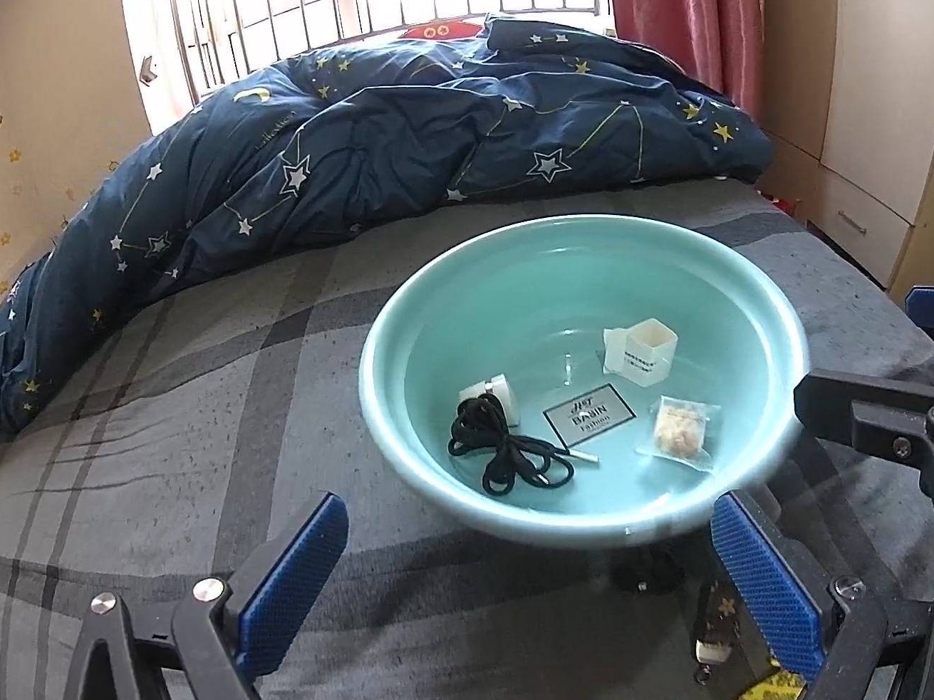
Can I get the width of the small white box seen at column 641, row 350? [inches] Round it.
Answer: I'd estimate 2 inches.
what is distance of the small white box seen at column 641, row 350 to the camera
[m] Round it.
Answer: Depth: 0.32 metres.
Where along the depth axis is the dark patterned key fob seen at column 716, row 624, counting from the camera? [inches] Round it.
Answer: Roughly 7 inches from the viewpoint.
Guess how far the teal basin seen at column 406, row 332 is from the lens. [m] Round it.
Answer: Around 0.29 metres.
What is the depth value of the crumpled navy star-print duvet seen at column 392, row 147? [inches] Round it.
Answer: 20 inches.
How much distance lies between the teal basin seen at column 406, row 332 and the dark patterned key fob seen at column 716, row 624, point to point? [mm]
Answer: My estimate is 264 millimetres.
